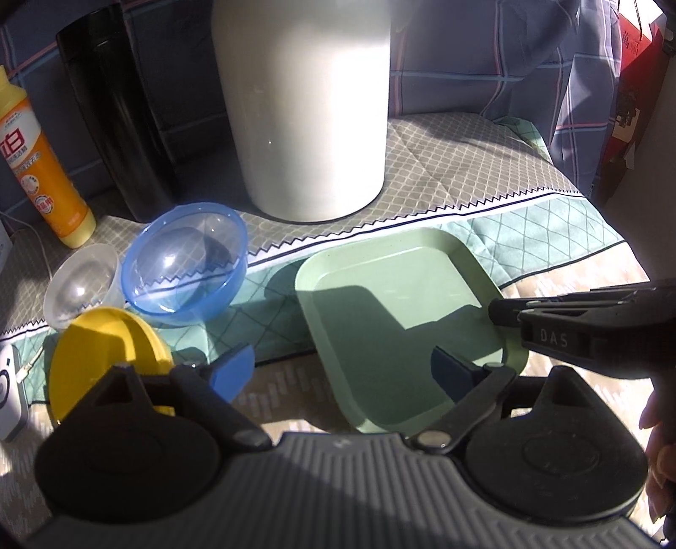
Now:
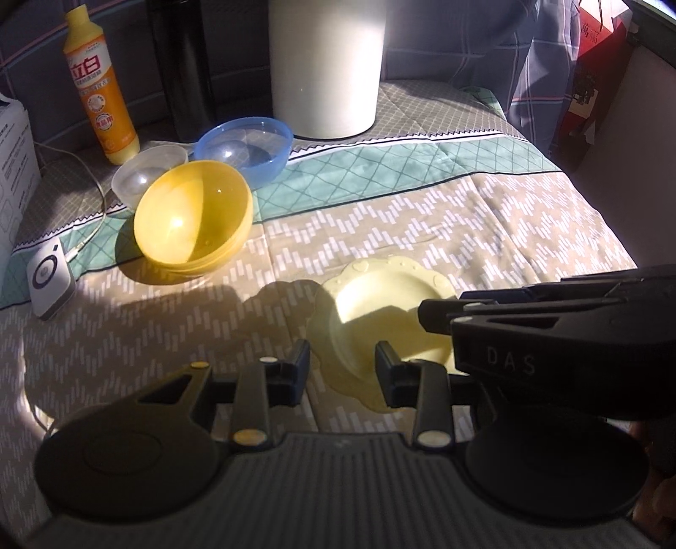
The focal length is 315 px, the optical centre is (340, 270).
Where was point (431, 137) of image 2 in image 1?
[462, 211]
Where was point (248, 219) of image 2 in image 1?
hidden
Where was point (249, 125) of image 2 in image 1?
[199, 212]
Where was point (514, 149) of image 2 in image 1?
[570, 217]
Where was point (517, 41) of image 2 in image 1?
[561, 58]
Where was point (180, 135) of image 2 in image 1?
[133, 213]
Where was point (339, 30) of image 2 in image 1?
[309, 63]
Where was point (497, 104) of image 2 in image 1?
[540, 140]
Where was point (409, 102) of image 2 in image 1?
[431, 149]
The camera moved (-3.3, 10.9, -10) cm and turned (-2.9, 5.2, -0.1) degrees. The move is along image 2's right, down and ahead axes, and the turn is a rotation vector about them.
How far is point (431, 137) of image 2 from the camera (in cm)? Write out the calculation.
Same point in image 1: (462, 211)
Lens distortion: too large to triangulate
Depth ≈ 38.8 cm
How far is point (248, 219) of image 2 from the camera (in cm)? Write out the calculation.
Same point in image 1: hidden, so can't triangulate
Depth ≈ 22.7 cm
